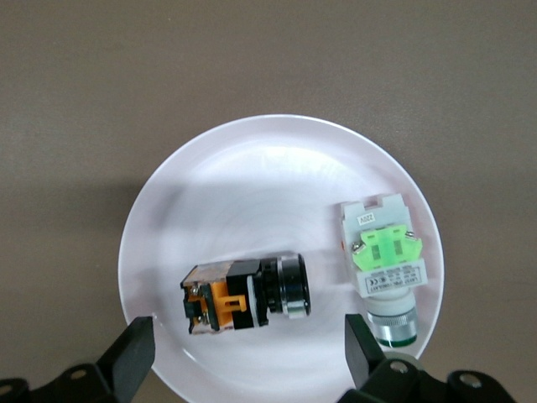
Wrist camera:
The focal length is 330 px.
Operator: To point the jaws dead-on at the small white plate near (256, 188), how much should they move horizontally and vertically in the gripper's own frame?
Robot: 0.1 in to the right and 2.5 in up should do it.
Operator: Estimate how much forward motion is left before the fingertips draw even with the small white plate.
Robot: Roughly 1.5 in ahead of the tips.
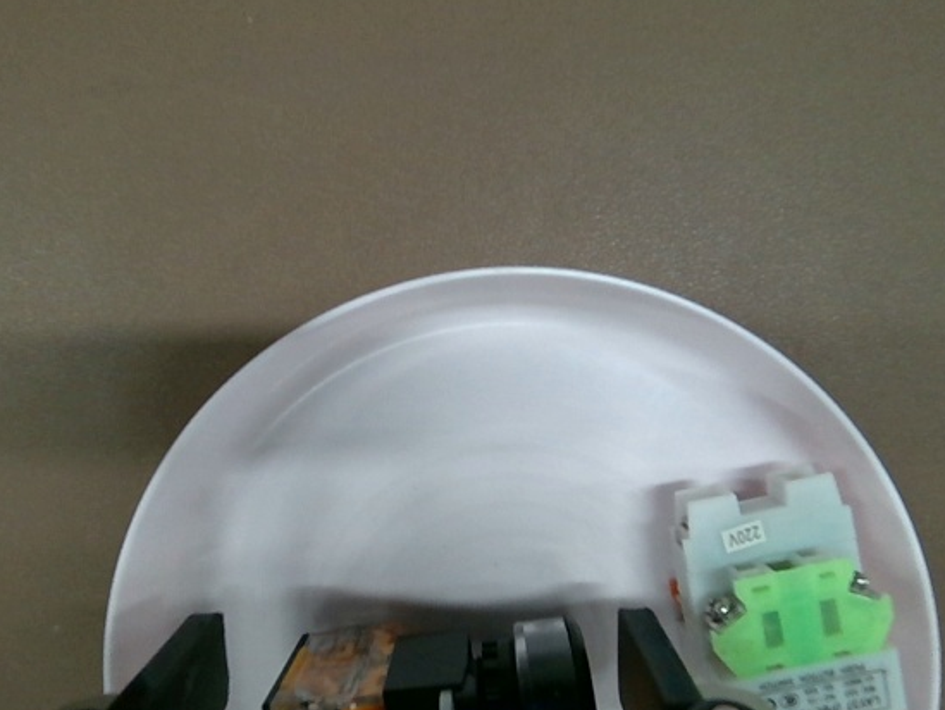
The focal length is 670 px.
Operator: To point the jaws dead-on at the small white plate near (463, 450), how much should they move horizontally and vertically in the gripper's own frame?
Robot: 0.4 in to the right and 1.7 in up should do it.
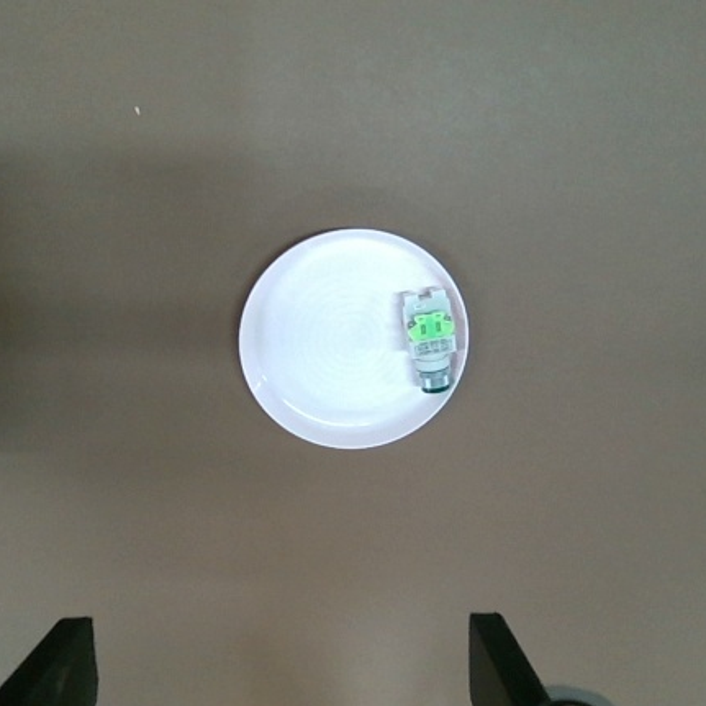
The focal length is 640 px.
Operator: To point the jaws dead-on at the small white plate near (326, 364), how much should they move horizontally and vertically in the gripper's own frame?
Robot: 0.6 in to the right and 1.7 in up should do it.
